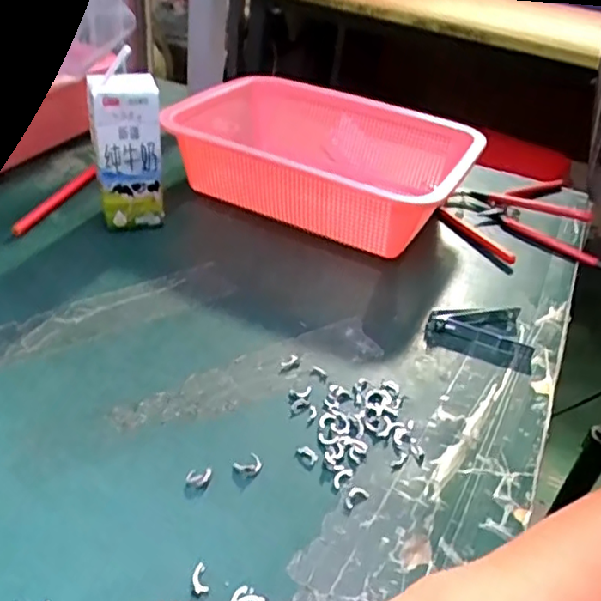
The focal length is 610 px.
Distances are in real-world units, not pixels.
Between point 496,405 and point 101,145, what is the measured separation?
0.341 metres

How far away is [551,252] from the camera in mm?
558

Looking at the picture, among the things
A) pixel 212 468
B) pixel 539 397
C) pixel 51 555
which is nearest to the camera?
pixel 51 555

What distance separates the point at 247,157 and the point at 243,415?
230mm

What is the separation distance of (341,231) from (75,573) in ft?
1.080

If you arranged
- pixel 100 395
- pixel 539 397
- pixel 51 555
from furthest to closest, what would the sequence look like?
pixel 539 397
pixel 100 395
pixel 51 555

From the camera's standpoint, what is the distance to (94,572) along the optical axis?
27.8 cm

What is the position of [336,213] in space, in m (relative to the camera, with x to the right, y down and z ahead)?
(0.030, -0.071, 0.497)

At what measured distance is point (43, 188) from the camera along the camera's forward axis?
1.863 feet

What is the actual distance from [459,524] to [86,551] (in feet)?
0.613

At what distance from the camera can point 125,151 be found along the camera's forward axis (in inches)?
18.52

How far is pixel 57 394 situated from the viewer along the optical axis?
14.30 inches

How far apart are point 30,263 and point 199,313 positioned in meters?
0.146

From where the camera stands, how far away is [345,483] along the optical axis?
0.330 metres

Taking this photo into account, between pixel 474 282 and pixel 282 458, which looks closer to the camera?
pixel 282 458

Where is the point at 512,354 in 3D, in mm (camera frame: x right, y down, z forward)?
(151, 38, 433)

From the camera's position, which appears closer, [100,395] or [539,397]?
[100,395]

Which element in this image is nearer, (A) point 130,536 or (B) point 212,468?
(A) point 130,536

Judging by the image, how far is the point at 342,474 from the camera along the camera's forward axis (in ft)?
1.095

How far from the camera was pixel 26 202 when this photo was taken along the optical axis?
55.0 centimetres

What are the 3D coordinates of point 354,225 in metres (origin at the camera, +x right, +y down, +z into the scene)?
(0.044, -0.062, 0.499)

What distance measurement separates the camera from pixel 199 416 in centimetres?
36.0

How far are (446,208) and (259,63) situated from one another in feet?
4.230
